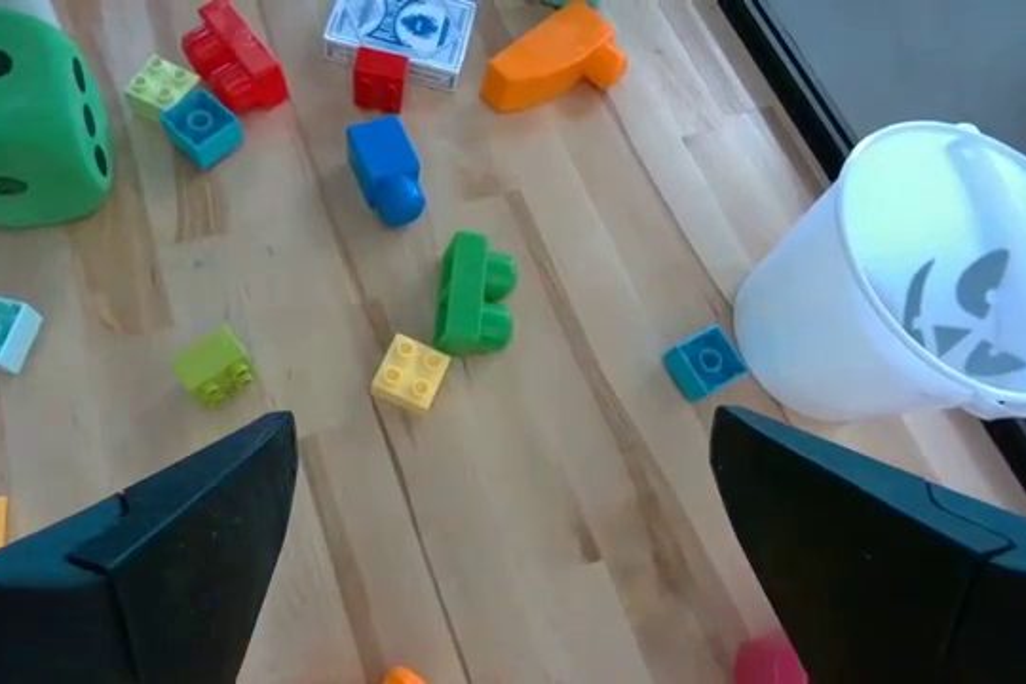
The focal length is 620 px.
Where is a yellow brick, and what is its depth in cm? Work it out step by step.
Location: (409, 373)
Opposite edges: (396, 405), (423, 345)
Size in pixels = √((423 - 396)² + (405 - 345)²) = 66 px
Real size ≈ 3.5 cm
Distance = focal length · real size / size in pixels = 620 · 3.5 / 66 = 32.9 cm
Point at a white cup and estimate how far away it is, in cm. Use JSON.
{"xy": [911, 272], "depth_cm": 37.9}
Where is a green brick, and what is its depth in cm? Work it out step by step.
Location: (472, 295)
Opposite edges: (471, 353), (482, 232)
Size in pixels = √((482 - 471)² + (353 - 232)²) = 121 px
Real size ≈ 6.8 cm
Distance = focal length · real size / size in pixels = 620 · 6.8 / 121 = 34.8 cm
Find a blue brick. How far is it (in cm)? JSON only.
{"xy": [382, 166], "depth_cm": 35.3}
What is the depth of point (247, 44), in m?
0.369
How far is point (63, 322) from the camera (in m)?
0.324
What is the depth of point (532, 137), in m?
0.417
